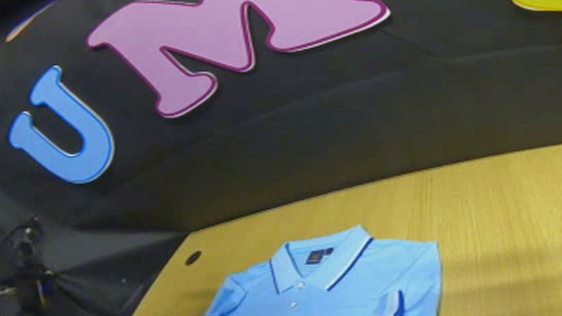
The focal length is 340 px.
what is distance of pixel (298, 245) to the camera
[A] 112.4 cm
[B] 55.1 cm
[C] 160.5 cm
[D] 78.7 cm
B
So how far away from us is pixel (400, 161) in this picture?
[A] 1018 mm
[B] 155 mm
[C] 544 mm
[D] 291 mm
C
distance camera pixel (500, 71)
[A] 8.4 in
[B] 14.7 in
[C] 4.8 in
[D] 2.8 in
B
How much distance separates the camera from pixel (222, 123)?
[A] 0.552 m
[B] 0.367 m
A
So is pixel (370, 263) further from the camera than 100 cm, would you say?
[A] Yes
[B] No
B
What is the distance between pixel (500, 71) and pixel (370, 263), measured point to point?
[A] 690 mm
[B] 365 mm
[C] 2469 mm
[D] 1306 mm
B
